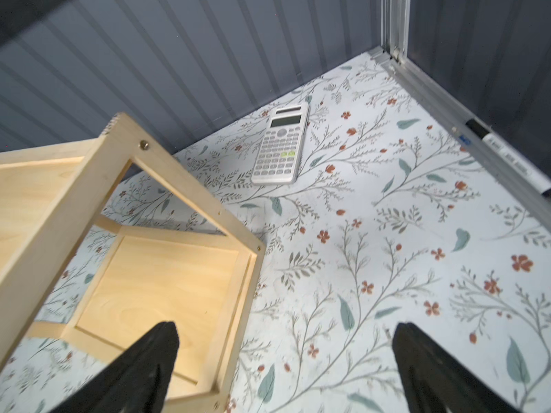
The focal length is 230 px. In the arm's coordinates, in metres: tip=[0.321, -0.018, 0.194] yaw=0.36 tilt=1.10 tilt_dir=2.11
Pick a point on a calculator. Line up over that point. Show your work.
Calculator: at (282, 150)
Where the gripper would land: (349, 359)
Offset right in the image ≈ -0.071 m
Offset up in the image ≈ 0.284 m
Image right, in the arm's axes = (cos(yaw), sin(yaw)) = (cos(0.36), sin(0.36)) = (0.936, 0.352)
Image up, in the arm's axes = (-sin(yaw), cos(yaw)) = (-0.352, 0.936)
Move = offset right * image right + offset up * image up = -0.071 * (0.936, 0.352) + 0.284 * (-0.352, 0.936) = (-0.166, 0.241) m
Target = tip + move = (0.321, -0.018) + (-0.166, 0.241) = (0.155, 0.223) m
Distance to move = sqrt((-0.166)^2 + 0.241^2) = 0.293 m
Lined up before the move (within 0.02 m)? 0.293 >= 0.02, so no
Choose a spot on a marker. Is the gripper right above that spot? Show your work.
Marker: at (511, 160)
Where the gripper would land: (349, 359)
Offset right in the image ≈ 0.233 m
Offset up in the image ≈ 0.201 m
Image right, in the arm's axes = (cos(yaw), sin(yaw)) = (cos(0.36), sin(0.36)) = (0.936, 0.352)
Image up, in the arm's axes = (-sin(yaw), cos(yaw)) = (-0.352, 0.936)
Move = offset right * image right + offset up * image up = 0.233 * (0.936, 0.352) + 0.201 * (-0.352, 0.936) = (0.147, 0.270) m
Target = tip + move = (0.321, -0.018) + (0.147, 0.270) = (0.468, 0.252) m
Distance to move = sqrt(0.147^2 + 0.270^2) = 0.307 m
Lined up (within 0.02 m)? 0.307 >= 0.02, so no
